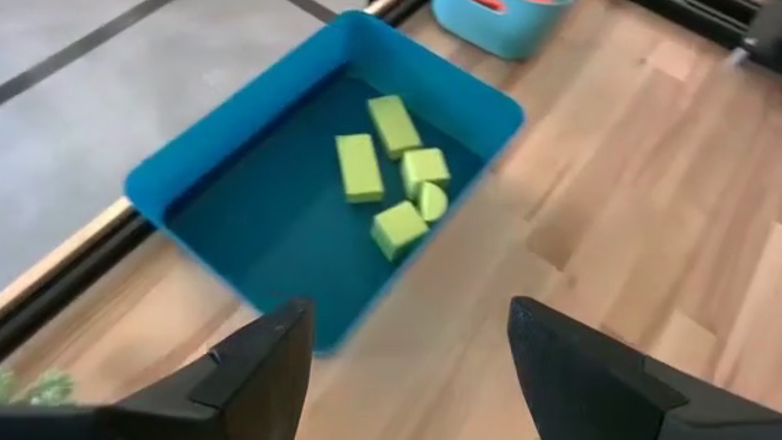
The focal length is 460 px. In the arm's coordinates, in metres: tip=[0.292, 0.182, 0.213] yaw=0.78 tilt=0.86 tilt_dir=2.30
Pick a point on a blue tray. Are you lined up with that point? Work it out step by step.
Blue tray: at (236, 191)
Where the gripper would land if lowered straight down: (375, 432)
Gap right in the image ≈ -0.118 m
Gap up in the image ≈ 0.185 m
Image right, in the arm's axes = (cos(yaw), sin(yaw)) = (cos(0.78), sin(0.78)) = (0.711, 0.703)
Image up, in the arm's axes = (-sin(yaw), cos(yaw)) = (-0.703, 0.711)
Move = gap right × image right + gap up × image up = -0.118 × (0.711, 0.703) + 0.185 × (-0.703, 0.711) = (-0.214, 0.049) m
Goal = tip + move = (0.292, 0.182) + (-0.214, 0.049) = (0.078, 0.231) m
Distance to move = √((-0.214)² + 0.049²) = 0.220 m
Lined up (within 0.02 m)? 0.220 ≥ 0.02, so no
